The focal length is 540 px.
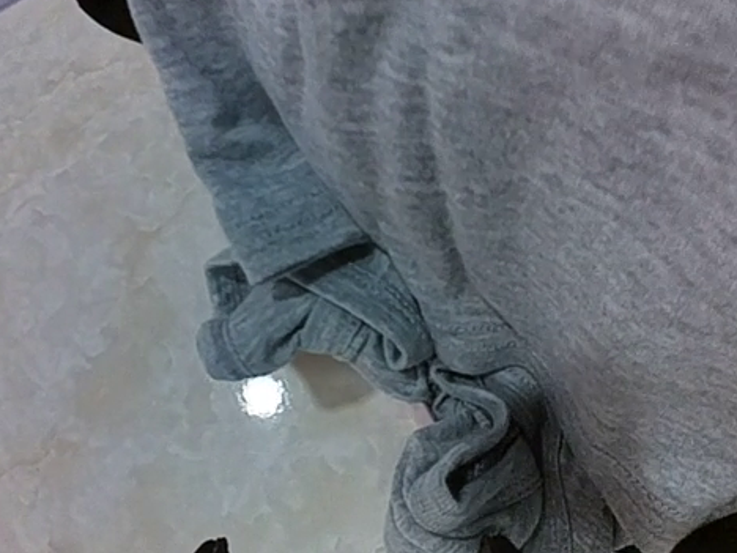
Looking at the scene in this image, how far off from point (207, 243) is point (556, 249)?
215mm

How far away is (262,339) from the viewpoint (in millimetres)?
156

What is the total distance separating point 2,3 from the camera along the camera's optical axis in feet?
1.121

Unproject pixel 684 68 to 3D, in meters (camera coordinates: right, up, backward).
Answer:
(0.036, 0.024, -0.051)

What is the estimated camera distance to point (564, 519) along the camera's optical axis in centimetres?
12.8

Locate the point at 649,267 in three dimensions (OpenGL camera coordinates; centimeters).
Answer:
(4.2, 0.2, -7.3)

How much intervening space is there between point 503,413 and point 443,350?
0.94 inches

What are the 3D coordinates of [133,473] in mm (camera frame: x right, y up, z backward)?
(-117, -98, -238)

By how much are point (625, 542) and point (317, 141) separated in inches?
5.13

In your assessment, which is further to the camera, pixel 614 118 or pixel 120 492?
pixel 120 492

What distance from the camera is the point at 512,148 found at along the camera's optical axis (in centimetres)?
8.1

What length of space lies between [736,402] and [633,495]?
4.5cm

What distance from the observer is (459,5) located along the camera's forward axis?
0.070 metres

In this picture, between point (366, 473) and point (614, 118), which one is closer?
point (614, 118)

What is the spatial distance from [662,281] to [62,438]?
28.0 centimetres

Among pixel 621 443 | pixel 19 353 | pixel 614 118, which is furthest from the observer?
pixel 19 353

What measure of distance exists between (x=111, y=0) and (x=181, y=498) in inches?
8.57

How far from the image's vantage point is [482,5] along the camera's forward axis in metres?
0.067

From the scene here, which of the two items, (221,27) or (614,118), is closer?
(614,118)

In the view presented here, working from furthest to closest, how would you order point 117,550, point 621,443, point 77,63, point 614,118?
point 77,63
point 117,550
point 621,443
point 614,118

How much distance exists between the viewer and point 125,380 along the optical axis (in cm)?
25.1

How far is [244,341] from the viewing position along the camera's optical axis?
0.156 m

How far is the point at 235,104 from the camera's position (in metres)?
0.144
